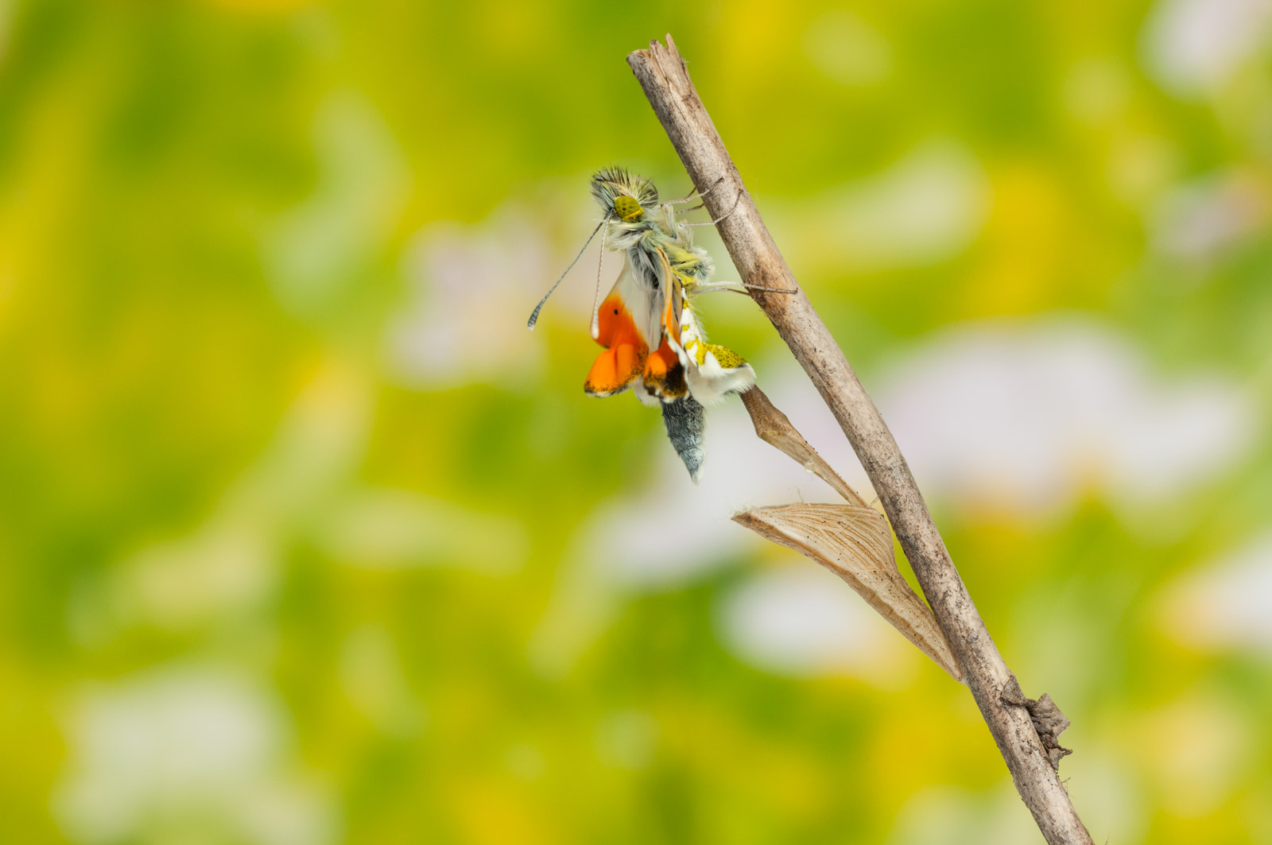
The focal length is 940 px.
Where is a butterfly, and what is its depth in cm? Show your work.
Position in the image: (655, 313)
Opposite edges: (620, 168), (699, 478)
Span in the image = √((699 − 620)² + (478 − 168)²) = 320 px
Physical span ≈ 1.8 cm
Distance = focal length × physical span ÷ span in the image = 940 × 1.8 ÷ 320 = 5.3 cm
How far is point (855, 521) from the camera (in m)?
0.047
